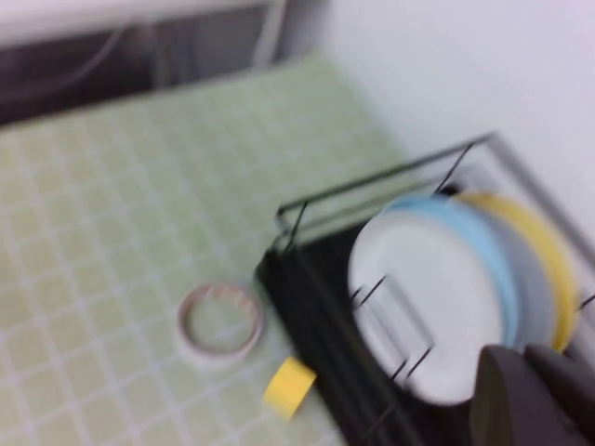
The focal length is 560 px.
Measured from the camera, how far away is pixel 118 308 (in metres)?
0.610

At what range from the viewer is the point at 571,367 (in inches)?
4.11

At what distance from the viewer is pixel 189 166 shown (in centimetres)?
73.2

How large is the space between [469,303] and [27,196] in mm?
503

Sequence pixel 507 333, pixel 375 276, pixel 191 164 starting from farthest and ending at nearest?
pixel 191 164
pixel 375 276
pixel 507 333

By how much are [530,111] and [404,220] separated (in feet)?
0.717

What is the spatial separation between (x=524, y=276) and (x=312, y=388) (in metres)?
0.247

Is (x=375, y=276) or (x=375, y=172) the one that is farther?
(x=375, y=172)

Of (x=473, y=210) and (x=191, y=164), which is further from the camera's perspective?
(x=191, y=164)

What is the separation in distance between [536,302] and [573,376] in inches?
17.73

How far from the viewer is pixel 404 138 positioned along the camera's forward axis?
844 millimetres

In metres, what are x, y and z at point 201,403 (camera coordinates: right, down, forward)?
(-0.096, 0.172, 0.577)

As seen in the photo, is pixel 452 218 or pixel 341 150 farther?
pixel 341 150

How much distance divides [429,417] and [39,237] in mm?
475

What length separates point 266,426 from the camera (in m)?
0.580

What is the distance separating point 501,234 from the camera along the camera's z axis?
1.734 feet

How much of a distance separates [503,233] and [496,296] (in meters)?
0.067

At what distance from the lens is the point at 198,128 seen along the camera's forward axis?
770mm

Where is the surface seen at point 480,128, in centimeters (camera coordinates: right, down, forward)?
(23.5, -13.6, 72.2)

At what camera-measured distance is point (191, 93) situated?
0.805m

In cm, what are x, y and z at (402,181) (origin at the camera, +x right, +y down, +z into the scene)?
(15.2, -7.6, 80.0)

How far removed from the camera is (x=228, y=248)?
26.74 inches

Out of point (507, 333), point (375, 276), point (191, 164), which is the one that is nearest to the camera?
point (507, 333)
